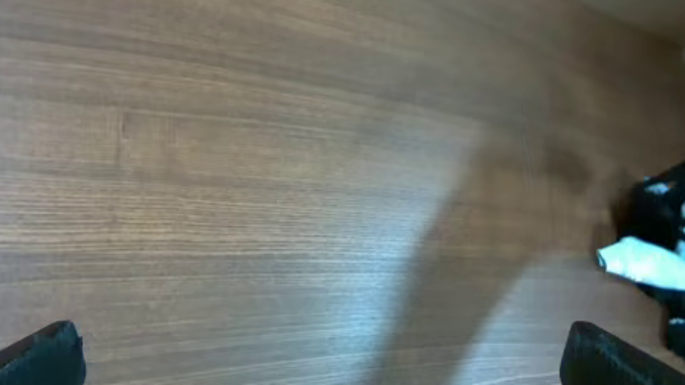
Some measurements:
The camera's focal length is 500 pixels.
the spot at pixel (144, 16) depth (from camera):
37 cm
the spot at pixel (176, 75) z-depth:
38 cm
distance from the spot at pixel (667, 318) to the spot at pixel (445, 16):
49 cm
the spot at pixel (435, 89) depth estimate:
53 cm
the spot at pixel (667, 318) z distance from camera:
67 cm
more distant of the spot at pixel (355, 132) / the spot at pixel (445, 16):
The spot at pixel (445, 16)
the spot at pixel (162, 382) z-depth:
33 cm
